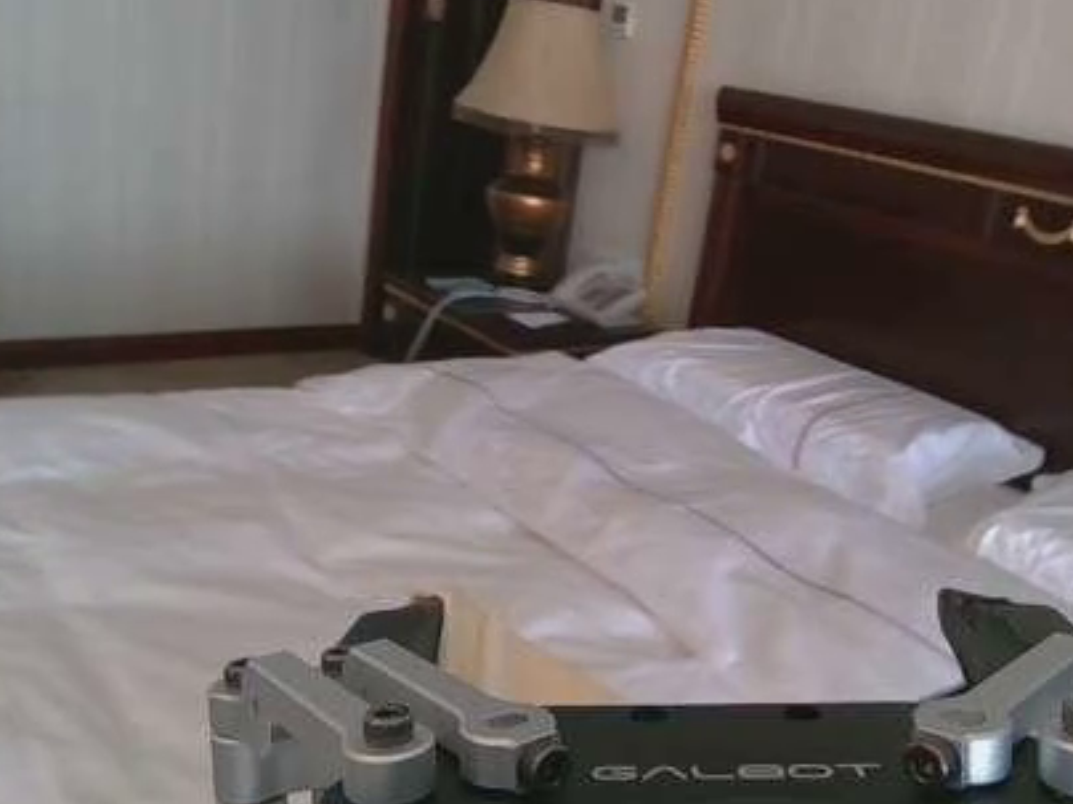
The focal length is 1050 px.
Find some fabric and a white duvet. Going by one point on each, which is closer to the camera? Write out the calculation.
Fabric: at (869, 439), depth ~ 180.7 cm
White duvet: at (33, 574), depth ~ 108.9 cm
Comparison: 108.9 < 180.7
Closer: white duvet
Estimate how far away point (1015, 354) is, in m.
1.976
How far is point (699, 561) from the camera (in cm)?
126.6
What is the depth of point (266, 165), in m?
3.568
